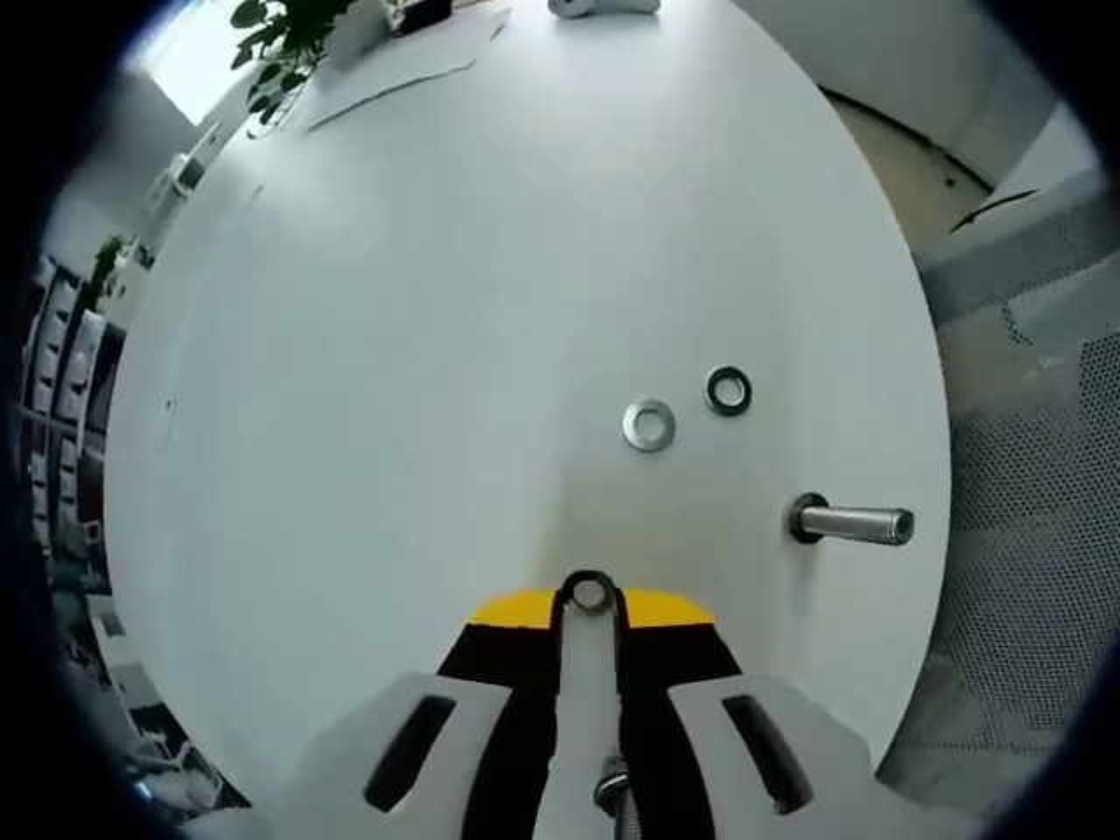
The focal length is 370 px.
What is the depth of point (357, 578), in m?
0.135
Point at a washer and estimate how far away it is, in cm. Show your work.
Pixel: (648, 406)
Opposite edges: (649, 399), (649, 452)
Size in the image = 452 - 399 = 53 px
Actual size ≈ 2.0 cm
Distance from the camera = focal length × actual size / size in the image = 370 × 2.0 / 53 = 14.0 cm
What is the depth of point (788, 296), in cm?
13.8
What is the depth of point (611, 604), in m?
0.121
